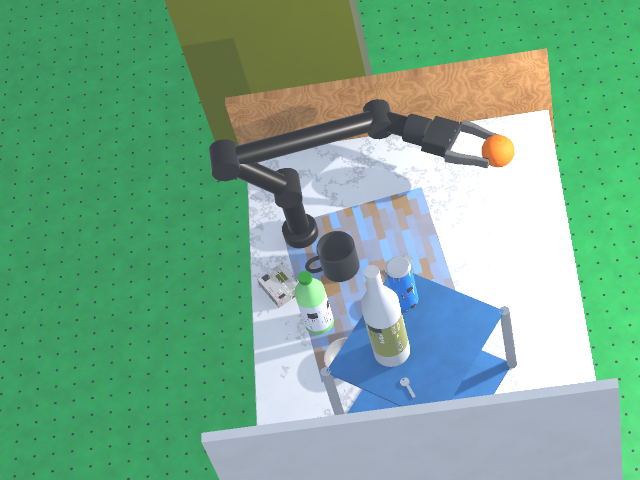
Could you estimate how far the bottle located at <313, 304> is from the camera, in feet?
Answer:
Estimated at 11.9 feet.
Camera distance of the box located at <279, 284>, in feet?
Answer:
The box located at <279, 284> sits about 12.5 feet away.
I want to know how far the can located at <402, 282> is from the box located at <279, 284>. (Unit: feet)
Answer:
Somewhere around 1.6 feet.
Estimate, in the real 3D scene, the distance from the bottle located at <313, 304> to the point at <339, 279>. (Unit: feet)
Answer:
approx 0.6 feet
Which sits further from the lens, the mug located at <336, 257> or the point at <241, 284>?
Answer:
The farther one is the point at <241, 284>.
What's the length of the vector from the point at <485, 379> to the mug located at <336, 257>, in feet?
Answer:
Roughly 1.6 feet in a straight line.
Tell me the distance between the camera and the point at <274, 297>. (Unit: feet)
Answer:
I'd say 12.4 feet.
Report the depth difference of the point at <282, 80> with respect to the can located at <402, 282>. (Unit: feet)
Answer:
4.8 feet farther.
